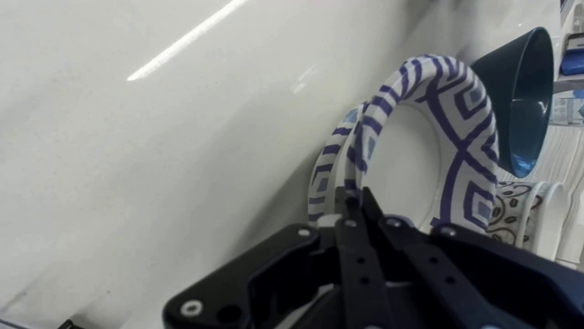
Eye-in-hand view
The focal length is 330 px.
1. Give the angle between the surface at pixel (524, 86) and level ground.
about 61 degrees
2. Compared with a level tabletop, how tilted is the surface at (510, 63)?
about 63 degrees
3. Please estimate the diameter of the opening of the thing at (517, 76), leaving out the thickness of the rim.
about 15.4cm
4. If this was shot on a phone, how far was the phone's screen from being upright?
about 48 degrees
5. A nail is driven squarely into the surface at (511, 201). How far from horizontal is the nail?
about 10 degrees
